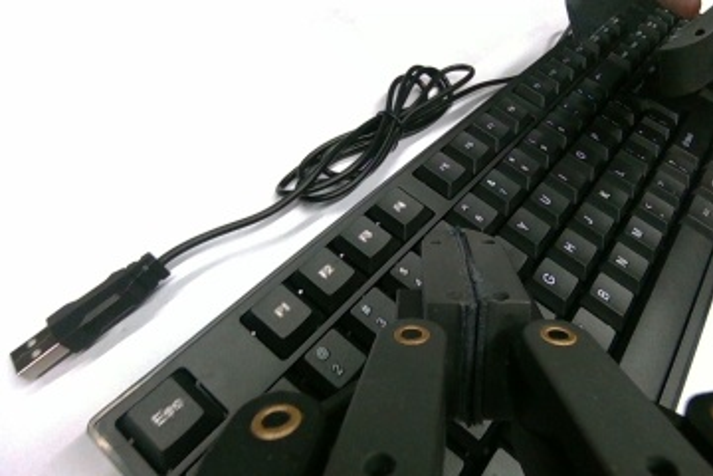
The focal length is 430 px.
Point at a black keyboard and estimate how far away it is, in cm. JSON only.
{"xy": [591, 169], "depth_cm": 19.3}
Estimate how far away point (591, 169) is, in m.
0.193
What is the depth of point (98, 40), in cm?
22.2
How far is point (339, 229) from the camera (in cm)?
15.3
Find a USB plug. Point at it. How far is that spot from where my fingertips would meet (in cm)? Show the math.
Where the fingertips would meet: at (456, 266), depth ≈ 11.4 cm
USB plug: at (88, 316), depth ≈ 13.0 cm
Ahead = object depth − fingertip depth = 13.0 − 11.4 = 1.6 cm
Right of the fingertips ≈ -11.1 cm
Down from the fingertips ≈ 1.6 cm
Distance = √(ahead² + right² + down²) = √(1.6² + (-11.1)² + 1.6²) = 11.3 cm
